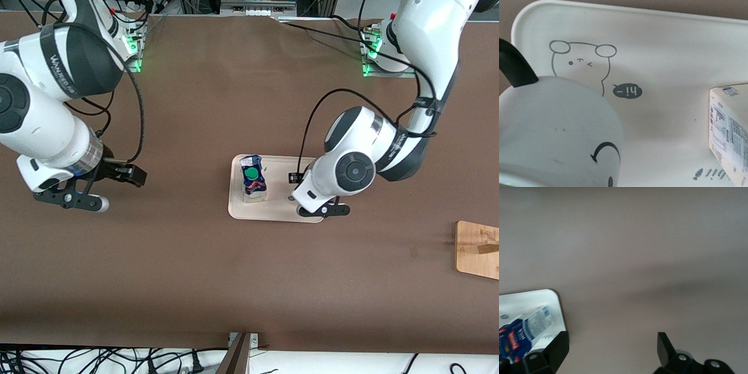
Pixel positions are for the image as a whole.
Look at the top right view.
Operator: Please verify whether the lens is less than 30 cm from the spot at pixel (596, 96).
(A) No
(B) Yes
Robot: (B)
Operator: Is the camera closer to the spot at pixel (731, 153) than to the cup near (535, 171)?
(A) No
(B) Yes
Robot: (A)
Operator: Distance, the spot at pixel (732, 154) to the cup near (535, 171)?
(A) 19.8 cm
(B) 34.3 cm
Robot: (A)
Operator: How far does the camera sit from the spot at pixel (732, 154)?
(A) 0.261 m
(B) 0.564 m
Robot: (A)
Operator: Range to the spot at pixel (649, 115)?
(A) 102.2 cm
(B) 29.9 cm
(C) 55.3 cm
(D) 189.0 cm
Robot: (B)
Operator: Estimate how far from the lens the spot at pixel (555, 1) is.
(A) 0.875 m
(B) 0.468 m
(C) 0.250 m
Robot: (C)
